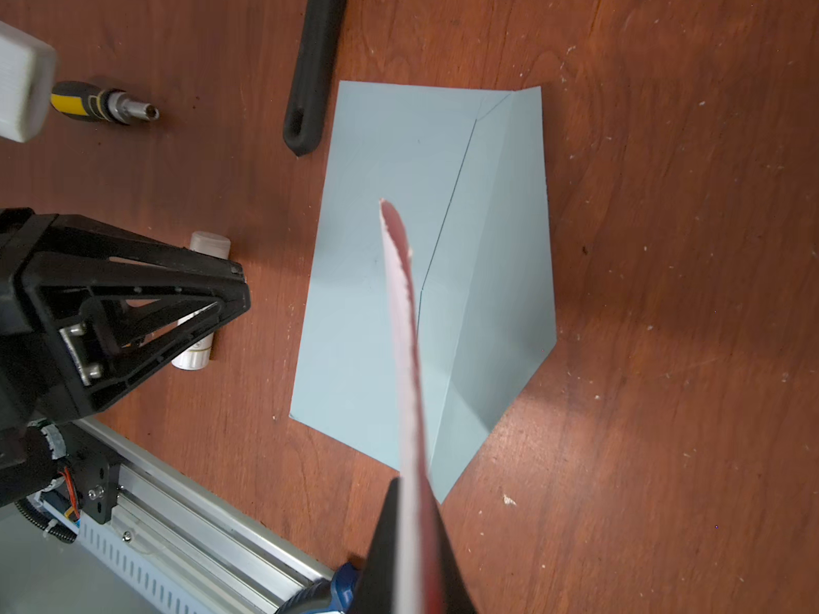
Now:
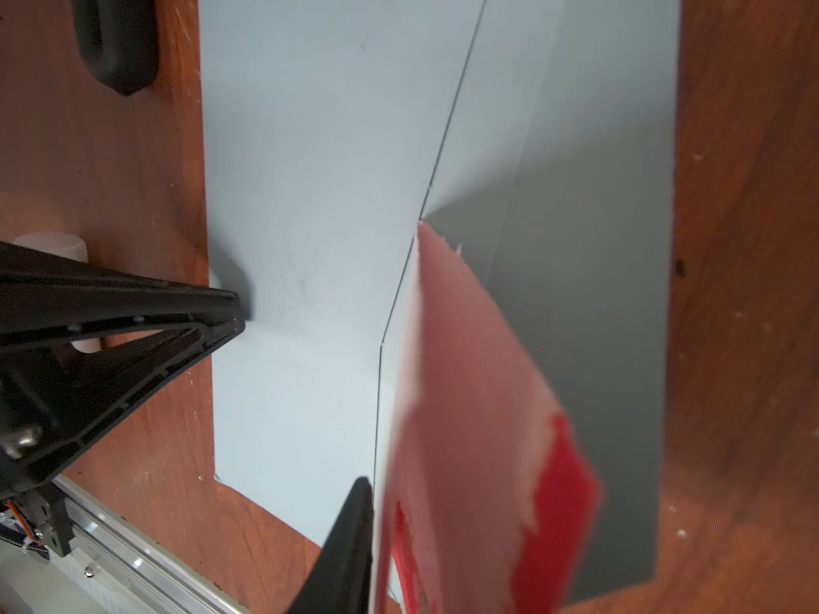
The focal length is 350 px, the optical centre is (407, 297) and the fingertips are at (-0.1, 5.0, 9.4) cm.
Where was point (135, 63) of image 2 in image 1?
[311, 141]
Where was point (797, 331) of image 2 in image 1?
[633, 277]
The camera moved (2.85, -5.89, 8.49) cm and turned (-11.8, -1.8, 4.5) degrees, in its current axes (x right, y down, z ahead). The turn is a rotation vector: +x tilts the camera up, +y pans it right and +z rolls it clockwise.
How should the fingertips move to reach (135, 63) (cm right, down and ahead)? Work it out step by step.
In image 1: (311, 141)
Lens distortion: small
Without the rotation = (311, 141) rotated by (11.8, 1.8, -4.5) degrees = (295, 56)
Disparity in x = 295 − 135 = 160 px
Pixels from centre = 295 − 407 = -112 px
Depth = (focal length × move right − pixels from centre × move ahead) / disparity = (350 × 2.85 − (-112) × 8.49) / 160 = (997.5 − (-950.88)) / 160 = 1948.38 / 160 = 12.2 cm
Right of the camera ≈ -9.5 cm
Down from the camera ≈ -7.7 cm
From the fingertips = (right, down, depth) − fingertips = (-9.5, -7.7, 12.2) − (-0.1, 5.0, 9.4) = (-9.4, -12.7, 2.8) cm
If I closed now, would that point be between the fingertips? no
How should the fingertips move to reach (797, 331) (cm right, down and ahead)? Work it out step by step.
In image 1: (633, 277)
Lens distortion: small
Without the rotation = (633, 277) rotated by (11.8, 1.8, -4.5) degrees = (653, 182)
Disparity in y = 182 − 331 = -149 px
Pixels from centre = 182 − 297 = -115 px
Depth = (focal length × move down − pixels from centre × move ahead) / disparity = (350 × (-5.89) − (-115) × 8.49) / (-149) = (-2061.5 − (-976.35)) / (-149) = -1085.15 / (-149) = 7.3 cm
Right of the camera = (x − centre x) × depth / focal length = (797 − 407) × 7.3 / 350 = 8.1 cm
Down from the camera = (y − centre y) × depth / focal length = (331 − 297) × 7.3 / 350 = 0.7 cm
From the fingertips = (right, down, depth) − fingertips = (8.1, 0.7, 7.3) − (-0.1, 5.0, 9.4) = (8.2, -4.3, -2.1) cm
If I closed now, would that point be between the fingertips? no
